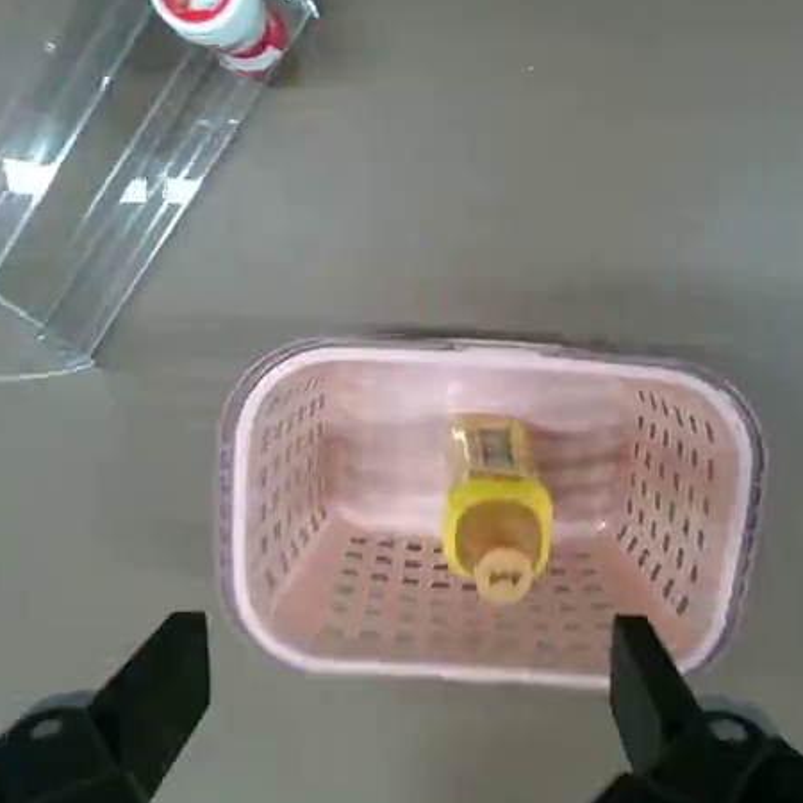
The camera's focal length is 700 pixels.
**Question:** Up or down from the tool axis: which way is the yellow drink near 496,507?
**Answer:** down

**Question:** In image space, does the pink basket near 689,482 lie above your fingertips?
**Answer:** yes

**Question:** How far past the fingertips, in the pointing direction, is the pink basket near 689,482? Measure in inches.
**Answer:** 11.1 inches

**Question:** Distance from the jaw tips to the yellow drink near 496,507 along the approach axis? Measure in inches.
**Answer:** 8.5 inches

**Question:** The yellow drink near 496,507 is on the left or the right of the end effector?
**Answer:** right

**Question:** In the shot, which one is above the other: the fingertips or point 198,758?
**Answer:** the fingertips

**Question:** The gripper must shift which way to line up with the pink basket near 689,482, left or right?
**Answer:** right

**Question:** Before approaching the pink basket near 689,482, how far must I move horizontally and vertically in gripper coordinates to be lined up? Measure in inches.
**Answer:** right: 6.1 inches, down: 1.5 inches

